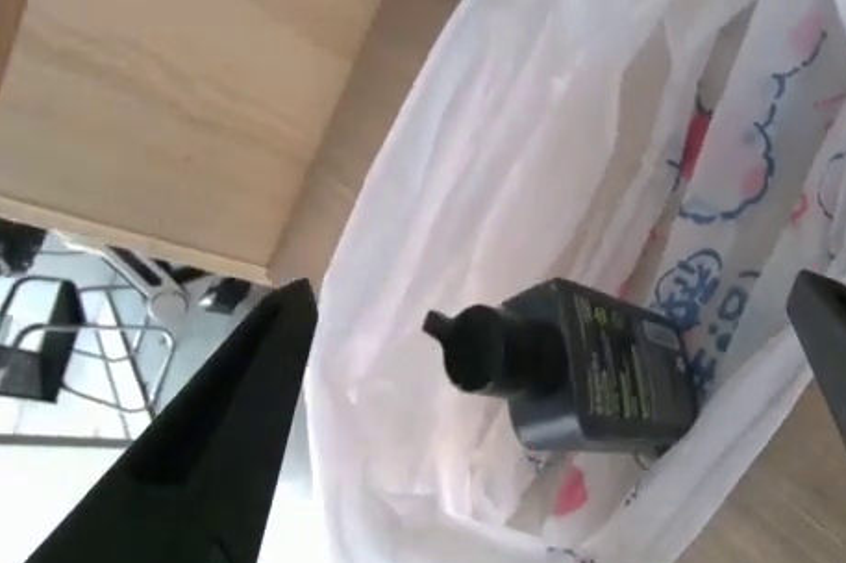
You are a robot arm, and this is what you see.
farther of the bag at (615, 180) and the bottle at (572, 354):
The bag
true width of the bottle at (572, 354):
6 cm
